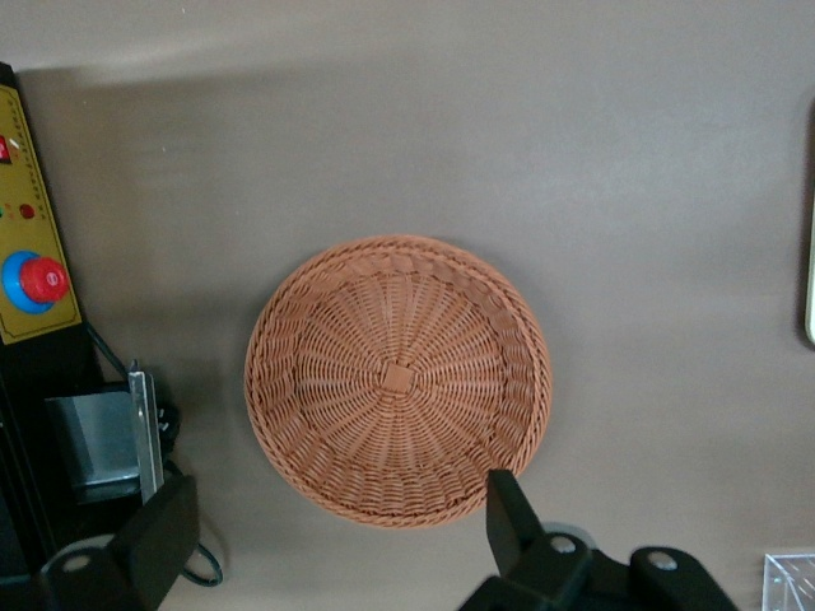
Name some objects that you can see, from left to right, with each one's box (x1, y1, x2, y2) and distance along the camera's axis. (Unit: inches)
- yellow control box: [0, 85, 82, 345], 18.3 in
- round wicker basket: [244, 235, 551, 527], 20.2 in

